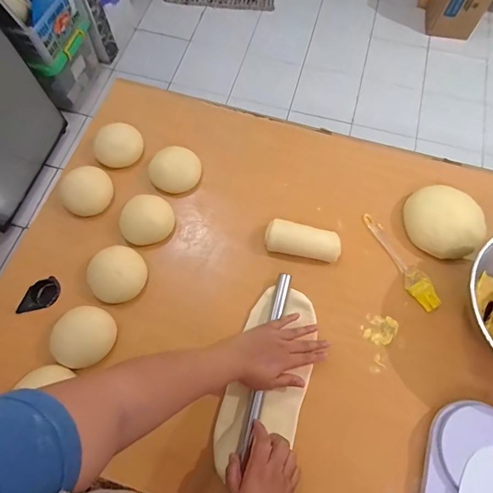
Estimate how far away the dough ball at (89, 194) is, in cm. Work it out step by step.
Edges: (58, 191), (114, 191)
Actual size parallel to the image plane: about 10.5 cm
Size in pixels = 114 - 58 = 56 px
Focal length: about 360 px
Distance from the camera = focal length * actual size / size in pixels = 360 * 10.5 / 56 = 67.5 cm
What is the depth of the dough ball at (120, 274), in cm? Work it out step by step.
Edges: (86, 274), (148, 274)
Actual size parallel to the image plane: about 10.8 cm
Size in pixels = 148 - 86 = 62 px
Distance from the camera = focal length * actual size / size in pixels = 360 * 10.8 / 62 = 62.7 cm
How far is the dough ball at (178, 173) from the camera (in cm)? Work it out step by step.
Edges: (147, 170), (202, 170)
Actual size parallel to the image plane: about 10.6 cm
Size in pixels = 202 - 147 = 55 px
Distance from the camera = focal length * actual size / size in pixels = 360 * 10.6 / 55 = 69.4 cm
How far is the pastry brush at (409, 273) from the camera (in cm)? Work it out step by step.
Edges: (362, 218), (440, 303)
Actual size parallel to the image plane: about 20.8 cm
Size in pixels = sqrt((440 - 362)^2 + (303 - 218)^2) = 115 px
Distance from the camera = focal length * actual size / size in pixels = 360 * 20.8 / 115 = 65.1 cm
